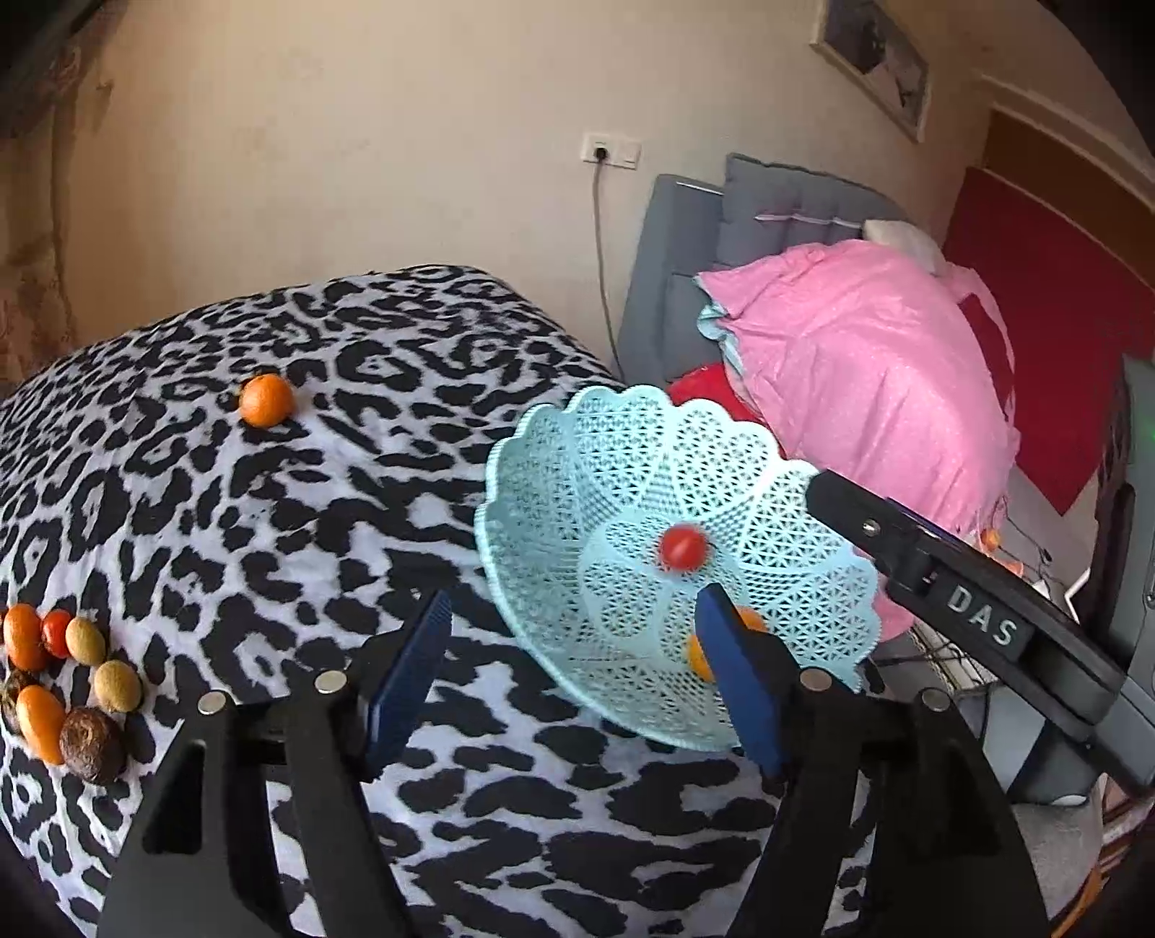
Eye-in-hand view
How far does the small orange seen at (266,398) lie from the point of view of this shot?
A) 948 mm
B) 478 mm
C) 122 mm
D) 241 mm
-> D
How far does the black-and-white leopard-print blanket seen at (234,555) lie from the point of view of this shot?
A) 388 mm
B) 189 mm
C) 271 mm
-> B
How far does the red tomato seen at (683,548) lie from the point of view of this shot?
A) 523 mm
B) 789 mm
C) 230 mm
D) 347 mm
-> C
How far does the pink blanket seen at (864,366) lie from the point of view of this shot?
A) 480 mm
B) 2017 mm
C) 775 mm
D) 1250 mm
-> C
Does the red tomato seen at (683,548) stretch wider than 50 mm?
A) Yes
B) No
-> B
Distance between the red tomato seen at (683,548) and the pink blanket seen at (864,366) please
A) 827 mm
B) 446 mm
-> A
